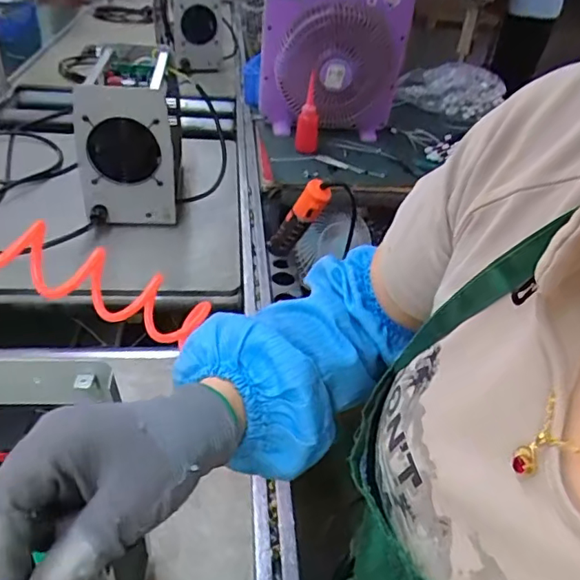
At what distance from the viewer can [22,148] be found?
4.098 feet

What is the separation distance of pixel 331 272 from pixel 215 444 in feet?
0.527

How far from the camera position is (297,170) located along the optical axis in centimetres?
110.7

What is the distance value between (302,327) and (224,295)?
0.491m

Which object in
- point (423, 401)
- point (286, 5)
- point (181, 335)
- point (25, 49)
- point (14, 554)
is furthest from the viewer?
point (25, 49)

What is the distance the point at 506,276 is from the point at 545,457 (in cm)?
7.7

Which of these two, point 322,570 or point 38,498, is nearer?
point 38,498

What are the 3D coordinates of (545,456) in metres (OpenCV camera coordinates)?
(0.097, 0.063, 0.204)

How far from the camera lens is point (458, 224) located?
28.4 cm

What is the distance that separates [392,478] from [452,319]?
8.4 centimetres

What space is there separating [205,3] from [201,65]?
171 mm

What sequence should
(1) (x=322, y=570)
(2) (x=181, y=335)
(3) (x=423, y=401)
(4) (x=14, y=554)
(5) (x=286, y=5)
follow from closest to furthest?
(4) (x=14, y=554) → (3) (x=423, y=401) → (1) (x=322, y=570) → (2) (x=181, y=335) → (5) (x=286, y=5)

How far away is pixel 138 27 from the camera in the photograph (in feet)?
7.285

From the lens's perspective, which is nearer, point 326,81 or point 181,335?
point 181,335

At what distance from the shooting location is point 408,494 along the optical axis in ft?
0.842

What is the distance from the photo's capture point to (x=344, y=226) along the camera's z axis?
1.215 metres

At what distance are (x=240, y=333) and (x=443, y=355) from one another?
0.120 m

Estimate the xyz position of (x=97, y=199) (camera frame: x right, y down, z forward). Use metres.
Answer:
(-0.321, -0.151, 0.901)

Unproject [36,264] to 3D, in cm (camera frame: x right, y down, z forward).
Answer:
(-21.6, -2.1, 46.0)

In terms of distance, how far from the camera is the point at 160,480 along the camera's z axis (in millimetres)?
253

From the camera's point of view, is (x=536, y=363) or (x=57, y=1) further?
(x=57, y=1)

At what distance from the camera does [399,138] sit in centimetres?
132.7

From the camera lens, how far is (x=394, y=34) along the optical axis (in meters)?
1.149
